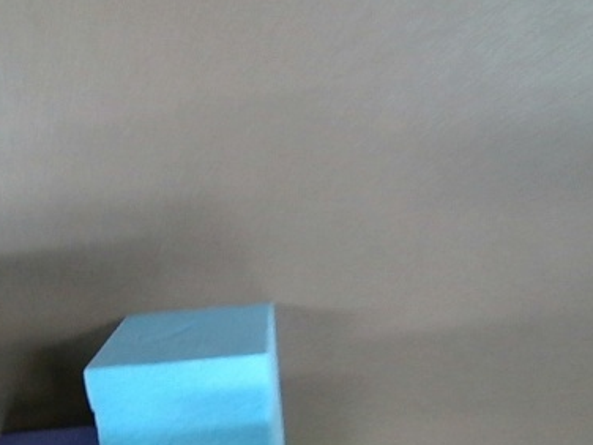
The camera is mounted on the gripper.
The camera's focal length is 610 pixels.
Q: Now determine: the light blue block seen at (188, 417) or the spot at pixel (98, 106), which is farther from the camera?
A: The spot at pixel (98, 106).
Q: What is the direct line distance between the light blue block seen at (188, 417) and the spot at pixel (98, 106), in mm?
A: About 120 millimetres.
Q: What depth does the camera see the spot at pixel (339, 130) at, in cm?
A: About 23.5 centimetres.
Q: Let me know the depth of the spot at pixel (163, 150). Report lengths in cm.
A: About 23.2 centimetres.
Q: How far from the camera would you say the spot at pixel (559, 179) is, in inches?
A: About 9.5 inches.
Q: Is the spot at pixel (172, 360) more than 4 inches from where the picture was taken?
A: Yes.
